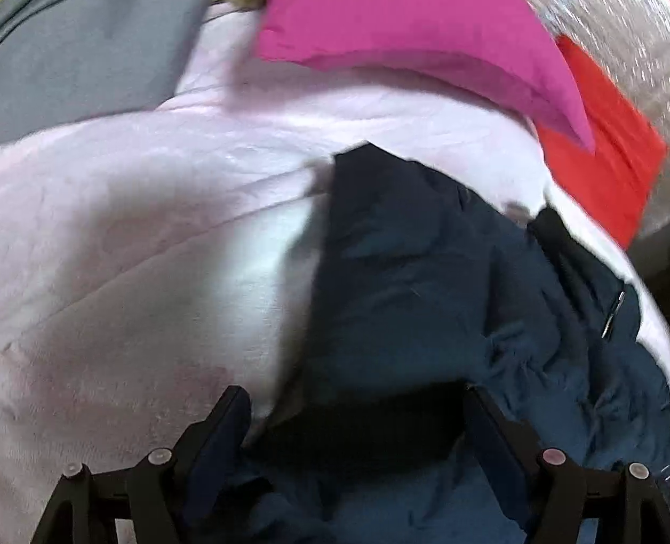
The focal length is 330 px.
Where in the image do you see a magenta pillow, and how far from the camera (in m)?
[397,28], 0.153 m

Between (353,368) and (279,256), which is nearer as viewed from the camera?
(353,368)

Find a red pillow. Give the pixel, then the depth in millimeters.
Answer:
(605, 151), 463 millimeters

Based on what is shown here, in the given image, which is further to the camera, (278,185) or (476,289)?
(278,185)

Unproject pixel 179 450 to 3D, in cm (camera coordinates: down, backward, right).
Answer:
(4.6, -7.0, -4.2)

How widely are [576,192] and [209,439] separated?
0.64 metres

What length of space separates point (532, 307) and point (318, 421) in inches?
4.97

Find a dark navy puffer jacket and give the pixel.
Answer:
(438, 301)

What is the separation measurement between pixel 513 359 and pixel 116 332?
170mm

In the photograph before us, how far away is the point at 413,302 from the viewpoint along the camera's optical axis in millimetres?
118

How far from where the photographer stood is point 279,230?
163mm

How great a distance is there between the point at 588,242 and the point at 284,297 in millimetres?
455

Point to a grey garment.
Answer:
(66,45)

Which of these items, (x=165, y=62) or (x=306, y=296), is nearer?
(x=306, y=296)

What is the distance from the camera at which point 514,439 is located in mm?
70

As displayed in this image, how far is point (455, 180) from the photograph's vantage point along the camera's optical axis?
221 millimetres

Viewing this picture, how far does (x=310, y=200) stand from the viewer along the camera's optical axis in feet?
0.59

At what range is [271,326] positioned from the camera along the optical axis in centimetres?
13.9

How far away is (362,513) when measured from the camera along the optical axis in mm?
81

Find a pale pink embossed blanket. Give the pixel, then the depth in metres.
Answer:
(86,269), 0.123 metres

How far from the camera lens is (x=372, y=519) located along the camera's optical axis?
8.1cm

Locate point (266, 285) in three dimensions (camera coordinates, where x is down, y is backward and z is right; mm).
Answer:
(6, -149, -32)
